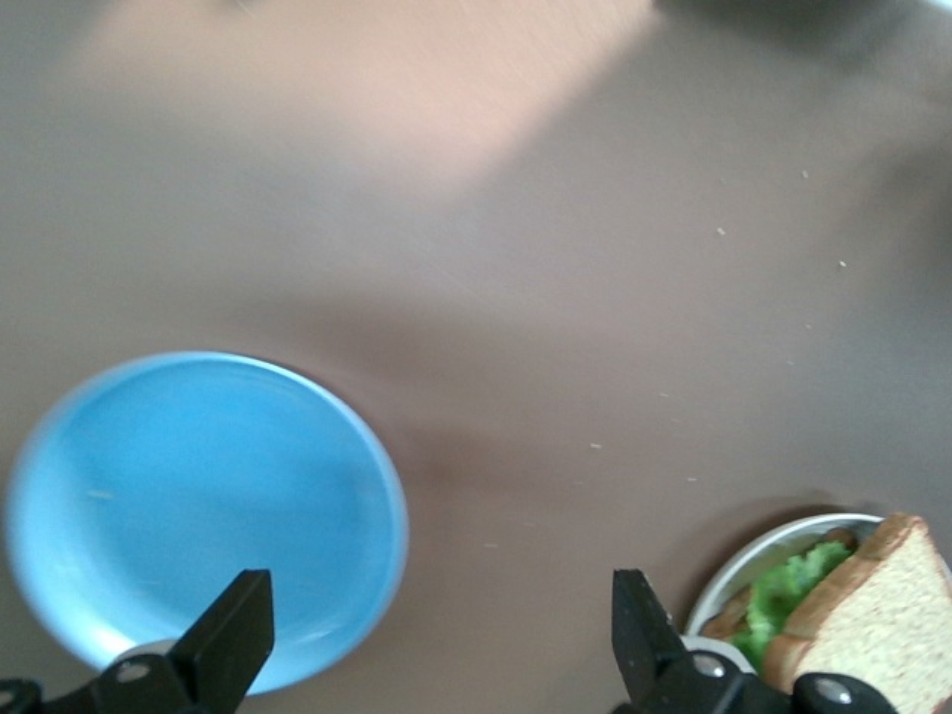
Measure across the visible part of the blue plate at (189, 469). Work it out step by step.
Real size ≈ 20.6 cm
Opposite edges: (12, 487), (406, 549)
Size in the image = √((406 − 12)² + (549 − 487)²) = 399 px
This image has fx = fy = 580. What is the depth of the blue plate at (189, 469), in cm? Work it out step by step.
Depth = focal length × real size / size in the image = 580 × 20.6 / 399 = 29.9 cm
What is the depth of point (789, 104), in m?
0.34
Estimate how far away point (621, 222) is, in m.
0.34
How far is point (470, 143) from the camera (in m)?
0.32
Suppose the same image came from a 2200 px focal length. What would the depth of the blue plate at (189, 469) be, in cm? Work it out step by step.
Depth = focal length × real size / size in the image = 2200 × 20.6 / 399 = 113.6 cm
